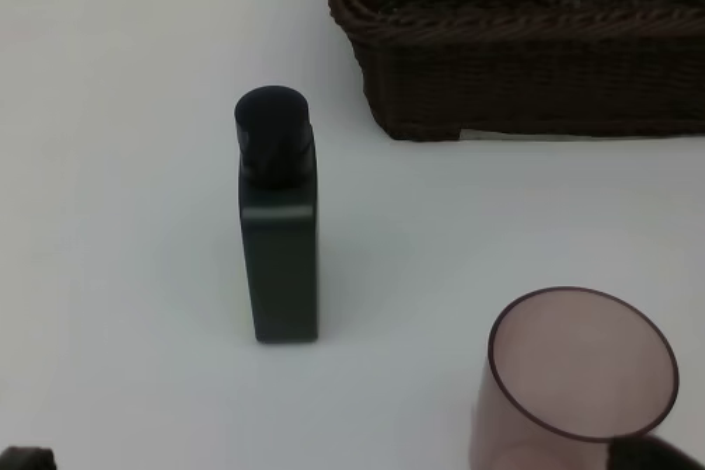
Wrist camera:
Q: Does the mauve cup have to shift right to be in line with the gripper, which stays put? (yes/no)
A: No.
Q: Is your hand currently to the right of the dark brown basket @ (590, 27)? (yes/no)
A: No.
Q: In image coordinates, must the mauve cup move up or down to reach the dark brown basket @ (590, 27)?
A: up
